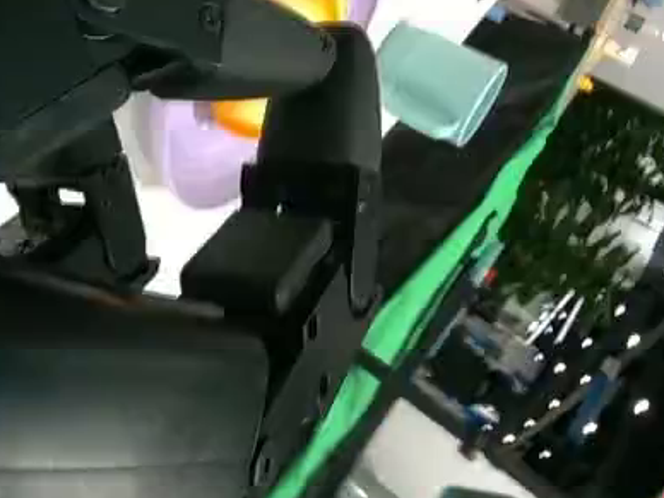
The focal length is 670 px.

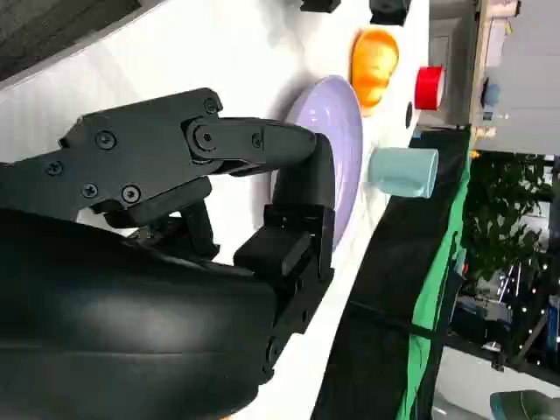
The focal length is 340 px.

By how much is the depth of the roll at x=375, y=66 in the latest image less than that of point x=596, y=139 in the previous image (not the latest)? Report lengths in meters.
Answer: 3.6 meters
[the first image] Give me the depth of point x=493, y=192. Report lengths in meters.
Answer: 1.1 meters
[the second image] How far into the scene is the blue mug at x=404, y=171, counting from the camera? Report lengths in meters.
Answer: 0.5 meters
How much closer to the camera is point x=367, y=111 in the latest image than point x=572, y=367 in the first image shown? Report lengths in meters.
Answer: 4.8 meters
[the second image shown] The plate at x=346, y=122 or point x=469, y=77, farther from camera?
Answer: Point x=469, y=77
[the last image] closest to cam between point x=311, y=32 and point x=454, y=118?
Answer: Point x=311, y=32
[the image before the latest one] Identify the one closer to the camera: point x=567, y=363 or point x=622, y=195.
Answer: Point x=622, y=195
